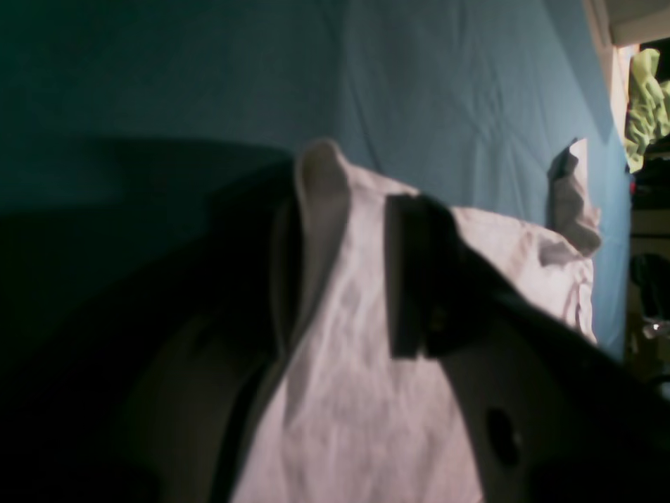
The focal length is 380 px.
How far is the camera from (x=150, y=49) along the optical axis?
0.105m

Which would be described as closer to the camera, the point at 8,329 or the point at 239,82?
the point at 8,329

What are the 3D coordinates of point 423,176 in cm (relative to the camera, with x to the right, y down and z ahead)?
(4.8, -4.0, 20.5)

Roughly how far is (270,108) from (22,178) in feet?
0.241

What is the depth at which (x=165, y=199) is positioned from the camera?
0.108 m

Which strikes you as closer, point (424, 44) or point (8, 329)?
point (8, 329)

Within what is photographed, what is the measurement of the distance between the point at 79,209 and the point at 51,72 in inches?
1.22

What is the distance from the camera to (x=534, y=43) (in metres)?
0.341

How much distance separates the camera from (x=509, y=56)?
295 millimetres

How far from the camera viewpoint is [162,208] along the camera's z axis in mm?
107

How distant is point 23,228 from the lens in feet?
0.282

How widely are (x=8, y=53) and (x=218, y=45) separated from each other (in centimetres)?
5.3

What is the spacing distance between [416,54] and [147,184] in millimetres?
157

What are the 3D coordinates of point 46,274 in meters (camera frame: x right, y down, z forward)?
(-0.065, 0.005, 0.089)

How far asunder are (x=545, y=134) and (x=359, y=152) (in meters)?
0.296

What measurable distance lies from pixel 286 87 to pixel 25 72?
75mm

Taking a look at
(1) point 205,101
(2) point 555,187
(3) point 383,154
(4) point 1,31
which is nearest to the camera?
(4) point 1,31

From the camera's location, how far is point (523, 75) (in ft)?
1.051

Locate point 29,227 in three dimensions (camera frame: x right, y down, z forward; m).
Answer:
(-0.067, -0.005, 0.087)

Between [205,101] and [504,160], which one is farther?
[504,160]

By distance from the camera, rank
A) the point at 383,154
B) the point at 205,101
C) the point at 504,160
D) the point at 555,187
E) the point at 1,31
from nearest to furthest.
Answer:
the point at 1,31 < the point at 205,101 < the point at 383,154 < the point at 504,160 < the point at 555,187

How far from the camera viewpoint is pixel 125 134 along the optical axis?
10.1 centimetres

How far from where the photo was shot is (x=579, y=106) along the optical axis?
0.476 metres
